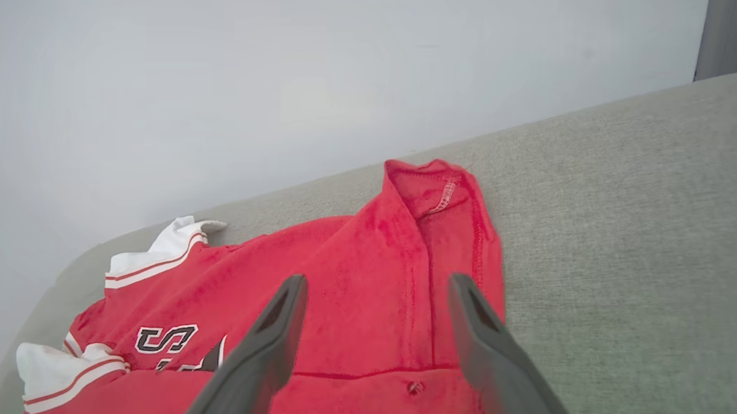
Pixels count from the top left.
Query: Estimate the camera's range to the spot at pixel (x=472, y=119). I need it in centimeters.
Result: 48.7
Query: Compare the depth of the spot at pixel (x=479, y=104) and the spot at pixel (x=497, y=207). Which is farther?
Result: spot at pixel (x=479, y=104)
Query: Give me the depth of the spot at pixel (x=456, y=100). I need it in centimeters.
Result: 47.1
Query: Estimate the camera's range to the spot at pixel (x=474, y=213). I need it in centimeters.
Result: 23.8
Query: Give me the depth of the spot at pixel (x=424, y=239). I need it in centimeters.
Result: 24.0
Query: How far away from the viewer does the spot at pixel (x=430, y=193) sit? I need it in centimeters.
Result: 25.9
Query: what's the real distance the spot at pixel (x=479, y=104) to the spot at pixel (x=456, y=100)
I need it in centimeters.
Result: 3.1
